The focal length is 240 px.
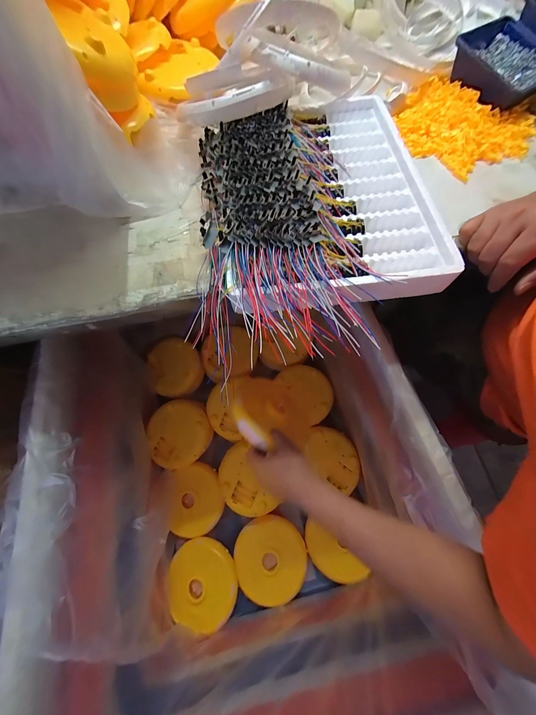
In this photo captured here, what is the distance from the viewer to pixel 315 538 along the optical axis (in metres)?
0.647

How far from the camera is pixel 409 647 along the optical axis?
15.88 inches

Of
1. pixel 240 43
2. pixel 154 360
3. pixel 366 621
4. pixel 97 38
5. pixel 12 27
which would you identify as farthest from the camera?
pixel 154 360

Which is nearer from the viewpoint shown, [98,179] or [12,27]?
[12,27]

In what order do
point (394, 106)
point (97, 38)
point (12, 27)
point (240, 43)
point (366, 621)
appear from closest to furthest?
1. point (12, 27)
2. point (97, 38)
3. point (240, 43)
4. point (394, 106)
5. point (366, 621)

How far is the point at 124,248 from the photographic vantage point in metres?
0.331

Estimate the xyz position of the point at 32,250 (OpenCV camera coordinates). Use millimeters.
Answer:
(-324, -147, 333)

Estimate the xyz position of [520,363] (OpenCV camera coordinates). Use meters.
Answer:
(0.241, 0.006, 0.231)

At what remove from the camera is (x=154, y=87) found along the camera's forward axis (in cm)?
42.1

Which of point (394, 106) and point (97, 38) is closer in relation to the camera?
point (97, 38)

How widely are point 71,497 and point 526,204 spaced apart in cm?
68.0

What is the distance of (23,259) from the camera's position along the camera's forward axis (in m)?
0.326

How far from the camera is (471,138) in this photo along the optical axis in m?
0.358

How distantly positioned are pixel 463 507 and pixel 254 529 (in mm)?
515

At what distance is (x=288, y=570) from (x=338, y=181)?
0.821 meters

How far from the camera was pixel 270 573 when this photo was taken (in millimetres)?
603

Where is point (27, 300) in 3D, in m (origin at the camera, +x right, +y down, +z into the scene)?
(-0.299, -0.071, 0.301)

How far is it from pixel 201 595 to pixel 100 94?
0.946 m

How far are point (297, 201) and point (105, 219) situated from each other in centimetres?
27.6

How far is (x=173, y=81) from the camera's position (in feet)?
1.431

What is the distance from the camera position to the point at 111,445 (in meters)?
0.462

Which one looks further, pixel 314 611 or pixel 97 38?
pixel 314 611

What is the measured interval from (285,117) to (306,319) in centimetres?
33.1
